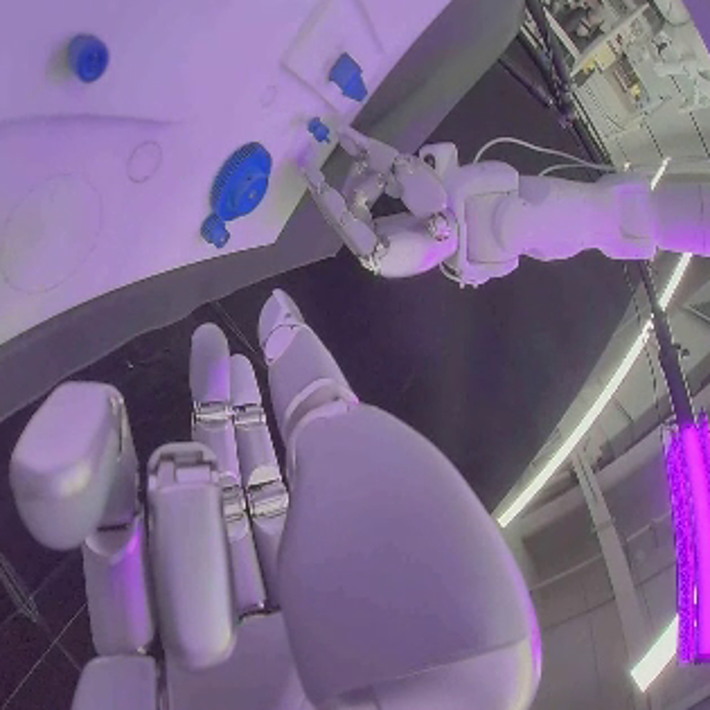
**Question:** More than 5.2 centimeters between the camera and pixel <98, 194>? (Y/N)
**Answer:** Y

**Question:** More than 44 centimeters between the camera and pixel <291, 134>? (Y/N)
**Answer:** N

**Question:** More than 10 centimeters between the camera and pixel <287, 181>? (Y/N)
**Answer:** Y

**Question:** More than 6 centimeters between the camera and pixel <102, 231>? (Y/N)
**Answer:** Y

**Question:** More than 90 centimeters between the camera and pixel <506, 158>? (Y/N)
**Answer:** N

**Question:** More than 100 centimeters between the camera and pixel <316, 249>? (Y/N)
**Answer:** N

**Question:** Distance between pixel <316, 249> and pixel <102, 231> please
**Answer:** 50.3 centimeters

**Question:** Find the distance between pixel <107, 303> and the camera.
**Answer:** 18.7 centimeters

